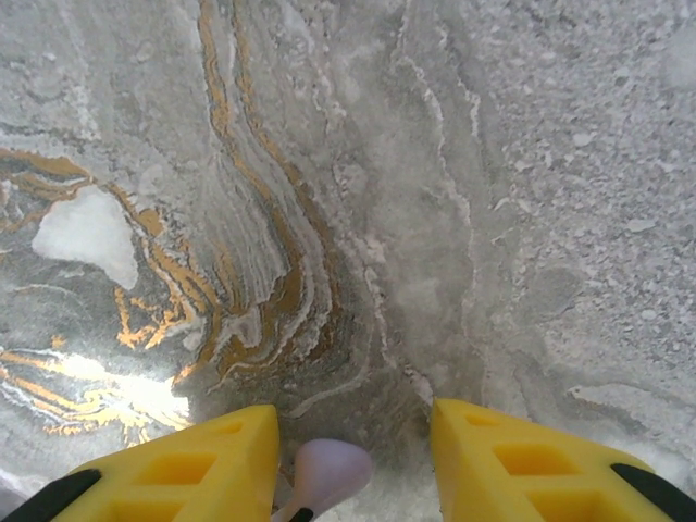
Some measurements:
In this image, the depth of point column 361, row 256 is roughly 3.5 in.
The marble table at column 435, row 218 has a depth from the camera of 3.5 in.
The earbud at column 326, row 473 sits 3.5 in from the camera.
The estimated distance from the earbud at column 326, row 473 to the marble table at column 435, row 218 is 2.3 in.
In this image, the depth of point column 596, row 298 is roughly 3.7 in.
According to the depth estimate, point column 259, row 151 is 3.3 in from the camera.
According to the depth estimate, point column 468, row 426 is 3.0 in from the camera.
